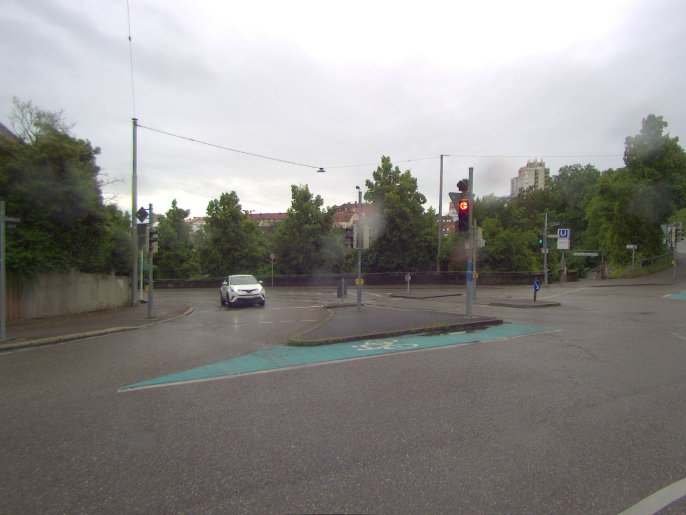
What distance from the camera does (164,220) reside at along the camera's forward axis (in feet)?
157

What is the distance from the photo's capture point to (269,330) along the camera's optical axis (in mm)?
10432

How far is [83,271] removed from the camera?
16021 mm

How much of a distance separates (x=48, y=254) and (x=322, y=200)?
95.7 feet

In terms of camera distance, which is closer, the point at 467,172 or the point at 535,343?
the point at 535,343

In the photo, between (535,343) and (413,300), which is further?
(413,300)

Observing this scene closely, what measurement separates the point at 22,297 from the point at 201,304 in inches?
319

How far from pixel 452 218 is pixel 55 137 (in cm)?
1206

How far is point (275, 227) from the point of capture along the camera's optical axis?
39.1 m

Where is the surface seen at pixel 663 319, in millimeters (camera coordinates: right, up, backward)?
(8231, -1521, -10943)

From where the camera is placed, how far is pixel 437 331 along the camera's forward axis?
9878 mm

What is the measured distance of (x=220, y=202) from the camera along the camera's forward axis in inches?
1789

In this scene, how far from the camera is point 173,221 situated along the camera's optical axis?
1944 inches

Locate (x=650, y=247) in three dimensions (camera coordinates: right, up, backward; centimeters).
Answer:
(2490, 76, -3452)

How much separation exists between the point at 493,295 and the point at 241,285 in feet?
37.7

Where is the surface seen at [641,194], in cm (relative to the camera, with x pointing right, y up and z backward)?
(2187, 443, -3129)

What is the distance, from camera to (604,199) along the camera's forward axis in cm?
3436

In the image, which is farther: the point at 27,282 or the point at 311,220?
the point at 311,220

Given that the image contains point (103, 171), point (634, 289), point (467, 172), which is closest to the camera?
point (467, 172)

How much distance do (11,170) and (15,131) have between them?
157 cm

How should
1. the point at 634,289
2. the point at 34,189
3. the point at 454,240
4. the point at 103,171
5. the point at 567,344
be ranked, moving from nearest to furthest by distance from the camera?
the point at 567,344 → the point at 34,189 → the point at 103,171 → the point at 634,289 → the point at 454,240

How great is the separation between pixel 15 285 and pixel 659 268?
3628 centimetres

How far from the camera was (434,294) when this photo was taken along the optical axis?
2031cm
